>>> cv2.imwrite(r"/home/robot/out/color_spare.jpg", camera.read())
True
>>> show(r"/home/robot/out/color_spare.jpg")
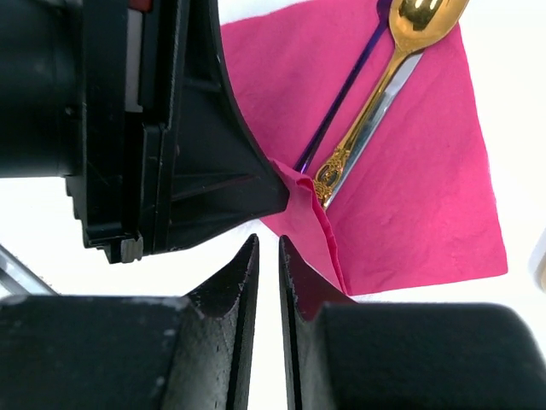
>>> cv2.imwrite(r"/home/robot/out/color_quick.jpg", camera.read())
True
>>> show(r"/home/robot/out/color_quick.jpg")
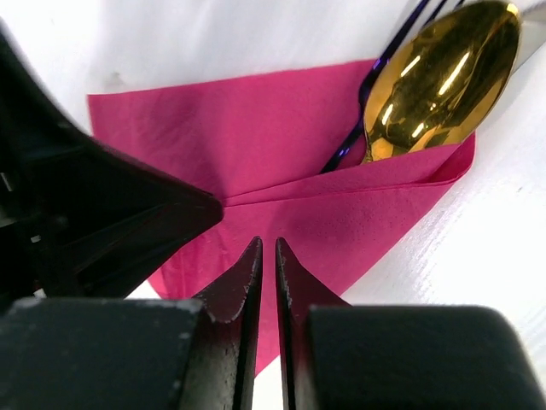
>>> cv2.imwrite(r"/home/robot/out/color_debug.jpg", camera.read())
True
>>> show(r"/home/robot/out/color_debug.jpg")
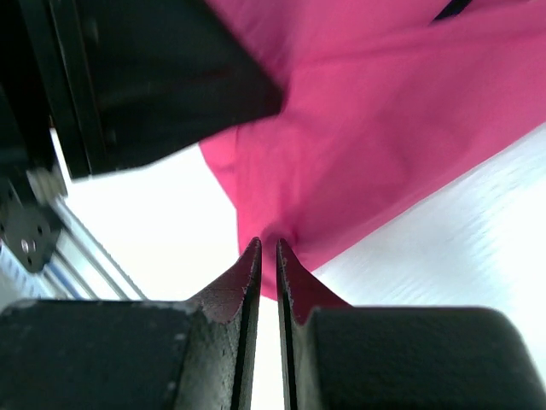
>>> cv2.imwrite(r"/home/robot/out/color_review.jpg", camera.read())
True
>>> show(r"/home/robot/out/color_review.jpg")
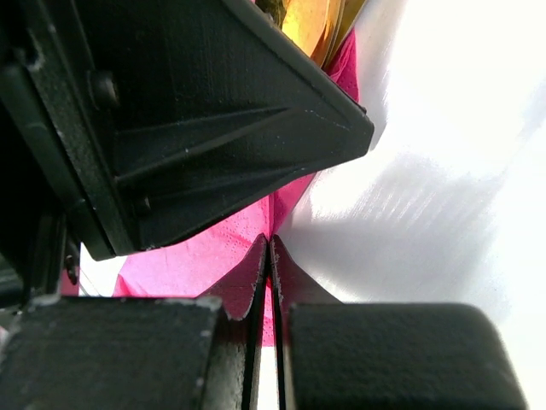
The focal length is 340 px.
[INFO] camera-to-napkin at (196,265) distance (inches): 7.0
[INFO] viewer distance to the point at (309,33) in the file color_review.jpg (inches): 4.7
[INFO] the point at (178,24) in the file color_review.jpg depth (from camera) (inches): 2.5
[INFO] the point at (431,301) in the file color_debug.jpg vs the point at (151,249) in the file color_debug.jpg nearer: point at (431,301) in the file color_debug.jpg
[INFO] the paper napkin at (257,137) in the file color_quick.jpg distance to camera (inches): 6.5
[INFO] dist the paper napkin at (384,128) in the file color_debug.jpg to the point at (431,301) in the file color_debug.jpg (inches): 3.1
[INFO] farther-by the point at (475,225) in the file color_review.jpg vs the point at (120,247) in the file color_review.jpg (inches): 1.0
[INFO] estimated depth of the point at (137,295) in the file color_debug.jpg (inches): 9.4
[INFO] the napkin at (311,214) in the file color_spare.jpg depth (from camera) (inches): 7.1
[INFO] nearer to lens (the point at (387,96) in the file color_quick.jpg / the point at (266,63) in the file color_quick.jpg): point at (387,96) in the file color_quick.jpg
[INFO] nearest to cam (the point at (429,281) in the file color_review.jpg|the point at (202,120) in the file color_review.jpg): point at (202,120) in the file color_review.jpg
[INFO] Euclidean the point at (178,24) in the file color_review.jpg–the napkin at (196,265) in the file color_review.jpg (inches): 5.3
